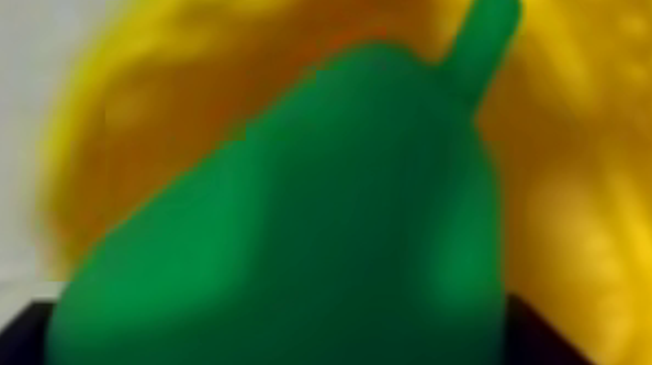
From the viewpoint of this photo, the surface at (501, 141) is 28.6 centimeters away.
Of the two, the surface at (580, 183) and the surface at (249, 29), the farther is the surface at (580, 183).
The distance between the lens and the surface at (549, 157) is 28.4 centimeters.
